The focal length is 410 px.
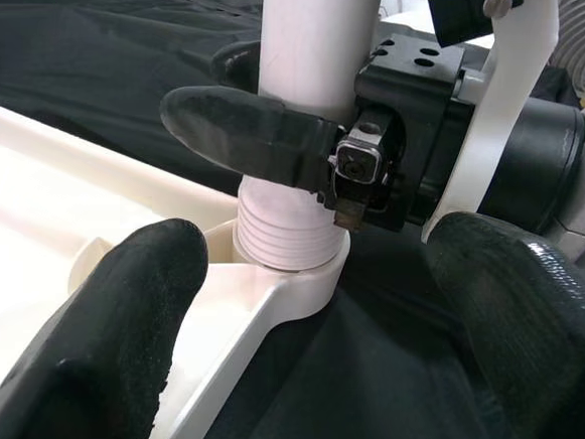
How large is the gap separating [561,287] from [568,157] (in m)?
0.066

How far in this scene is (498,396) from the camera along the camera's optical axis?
2.87 inches

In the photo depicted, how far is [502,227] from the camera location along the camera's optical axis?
8.0 cm

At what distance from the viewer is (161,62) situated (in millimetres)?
340

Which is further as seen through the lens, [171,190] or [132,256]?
[171,190]

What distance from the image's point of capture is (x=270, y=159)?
0.125 metres

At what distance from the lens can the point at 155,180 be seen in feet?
0.696

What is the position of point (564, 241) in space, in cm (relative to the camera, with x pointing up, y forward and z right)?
(-0.6, 11.8, 7.8)

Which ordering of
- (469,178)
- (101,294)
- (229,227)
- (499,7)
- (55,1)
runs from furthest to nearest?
(55,1)
(229,227)
(469,178)
(499,7)
(101,294)

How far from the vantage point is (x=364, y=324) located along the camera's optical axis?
19.1cm

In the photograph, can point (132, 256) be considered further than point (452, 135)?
No

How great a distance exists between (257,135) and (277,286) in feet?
0.241

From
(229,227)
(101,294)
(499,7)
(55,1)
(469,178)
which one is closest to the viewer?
(101,294)

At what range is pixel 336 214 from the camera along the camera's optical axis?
0.131m

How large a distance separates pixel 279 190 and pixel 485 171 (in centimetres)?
6.9

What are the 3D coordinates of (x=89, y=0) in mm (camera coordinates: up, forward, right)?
(235, 426, -218)

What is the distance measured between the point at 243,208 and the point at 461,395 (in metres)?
0.119

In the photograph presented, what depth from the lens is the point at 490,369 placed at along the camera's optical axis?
7.5cm

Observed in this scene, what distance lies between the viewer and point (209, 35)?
0.407 metres

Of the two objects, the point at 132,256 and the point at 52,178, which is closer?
the point at 132,256

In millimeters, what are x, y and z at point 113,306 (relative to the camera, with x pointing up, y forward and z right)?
(-13, 62, -27)

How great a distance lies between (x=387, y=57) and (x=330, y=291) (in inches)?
4.28
